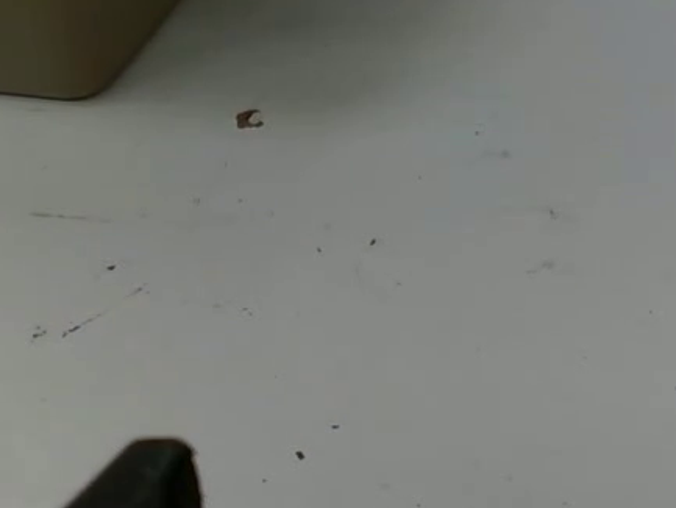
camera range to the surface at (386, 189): 15.9 inches
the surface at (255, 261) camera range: 15.1 inches
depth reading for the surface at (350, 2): 19.2 inches
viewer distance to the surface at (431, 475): 12.6 inches
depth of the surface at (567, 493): 12.4 inches
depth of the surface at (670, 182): 15.6 inches
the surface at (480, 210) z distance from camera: 15.5 inches
